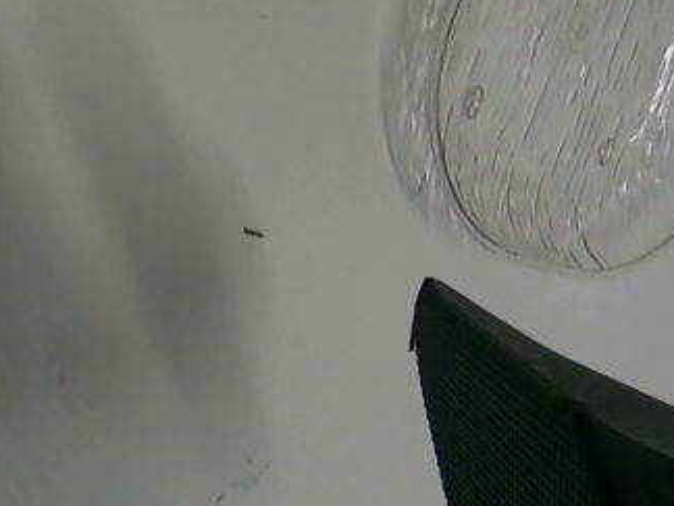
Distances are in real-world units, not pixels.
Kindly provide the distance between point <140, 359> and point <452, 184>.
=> It comes to 10.7 centimetres.
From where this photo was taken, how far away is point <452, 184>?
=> Approximately 25.4 centimetres.
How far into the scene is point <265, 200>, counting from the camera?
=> Looks like 21.8 centimetres.
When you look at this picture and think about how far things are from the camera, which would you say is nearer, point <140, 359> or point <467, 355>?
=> Point <467, 355> is closer to the camera.
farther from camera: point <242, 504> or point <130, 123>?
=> Point <242, 504>, I'd say.
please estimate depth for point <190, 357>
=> Around 22.0 centimetres.
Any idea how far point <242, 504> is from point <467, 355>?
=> The distance is about 14.6 centimetres.
